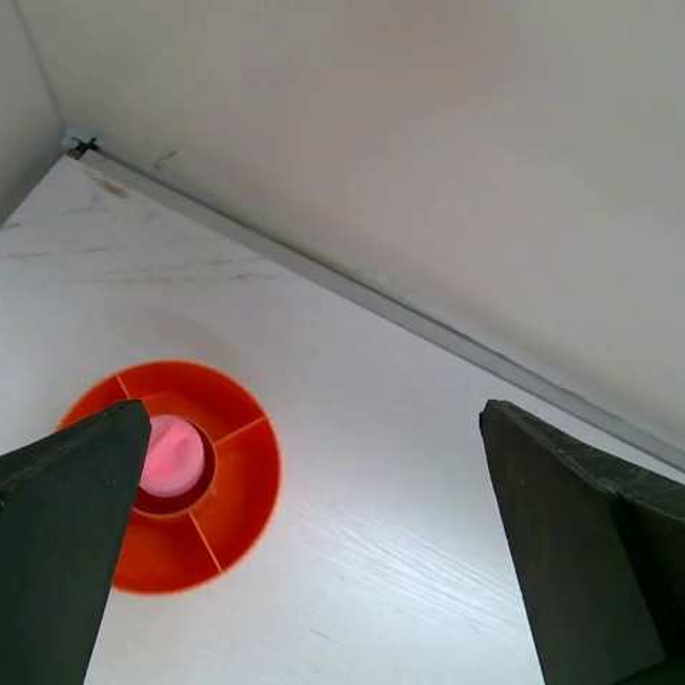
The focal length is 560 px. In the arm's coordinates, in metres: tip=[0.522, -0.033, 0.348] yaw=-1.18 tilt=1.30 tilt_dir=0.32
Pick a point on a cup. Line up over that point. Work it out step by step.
Cup: at (234, 487)
Spot straight below the gripper: (231, 521)
Error right in the image ≈ 0.000 m
Error up in the image ≈ 0.025 m
Image right, in the arm's axes = (cos(yaw), sin(yaw)) = (cos(-1.18), sin(-1.18)) = (0.381, -0.925)
Image up, in the arm's axes = (-sin(yaw), cos(yaw)) = (0.925, 0.381)
Move = error right × image right + error up × image up = 0.000 × (0.381, -0.925) + 0.025 × (0.925, 0.381) = (0.023, 0.010) m
Target = tip + move = (0.522, -0.033) + (0.023, 0.010) = (0.545, -0.023) m
Distance to move = √(0.023² + 0.010²) = 0.025 m
Lined up already (within 0.02 m)? 0.025 ≥ 0.02, so no
